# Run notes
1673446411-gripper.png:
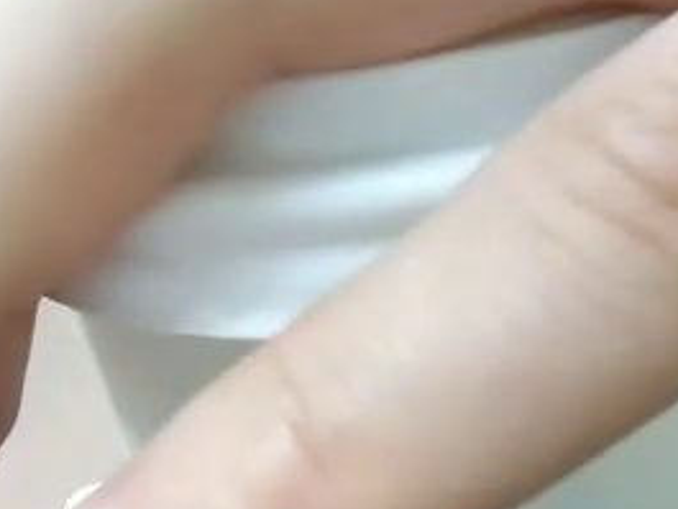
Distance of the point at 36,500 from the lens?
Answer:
30.3 cm.
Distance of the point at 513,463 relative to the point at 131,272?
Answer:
3.5 cm.
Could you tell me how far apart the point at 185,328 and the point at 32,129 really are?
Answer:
2.0 cm.
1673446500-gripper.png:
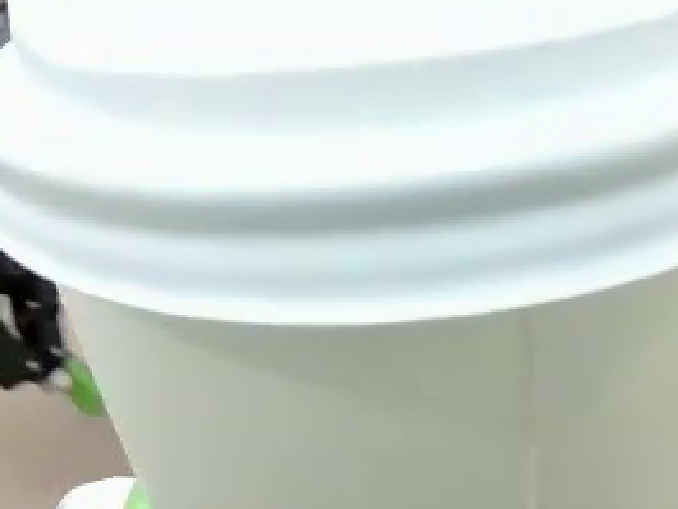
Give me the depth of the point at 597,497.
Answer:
7.9 cm.
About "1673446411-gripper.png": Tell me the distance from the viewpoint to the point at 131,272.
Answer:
7.5 cm.
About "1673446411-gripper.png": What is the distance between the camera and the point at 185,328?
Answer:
7.4 cm.
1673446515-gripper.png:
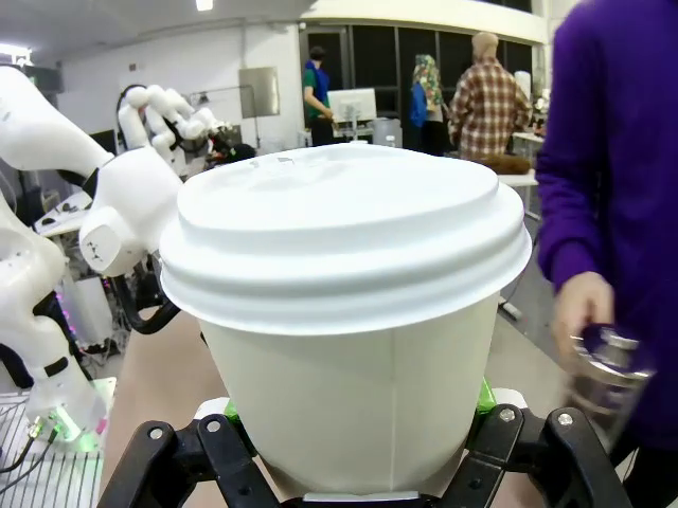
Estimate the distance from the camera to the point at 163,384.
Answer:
61.2 cm.
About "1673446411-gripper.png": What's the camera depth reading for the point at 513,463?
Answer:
5.7 cm.
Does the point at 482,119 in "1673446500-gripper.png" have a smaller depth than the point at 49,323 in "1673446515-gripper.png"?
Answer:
Yes.
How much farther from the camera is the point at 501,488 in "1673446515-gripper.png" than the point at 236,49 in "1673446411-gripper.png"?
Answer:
32.8 cm.
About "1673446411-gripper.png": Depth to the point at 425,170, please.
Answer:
6.7 cm.
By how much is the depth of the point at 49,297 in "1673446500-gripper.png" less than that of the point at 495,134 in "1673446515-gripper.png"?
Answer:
175.9 cm.
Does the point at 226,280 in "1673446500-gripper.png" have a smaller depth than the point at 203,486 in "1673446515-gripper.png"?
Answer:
Yes.
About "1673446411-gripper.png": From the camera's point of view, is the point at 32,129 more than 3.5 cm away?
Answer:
Yes.
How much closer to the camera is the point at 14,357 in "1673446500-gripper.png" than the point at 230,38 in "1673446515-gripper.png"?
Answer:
481.9 cm.
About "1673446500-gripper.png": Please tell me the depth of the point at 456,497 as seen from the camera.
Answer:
7.6 cm.
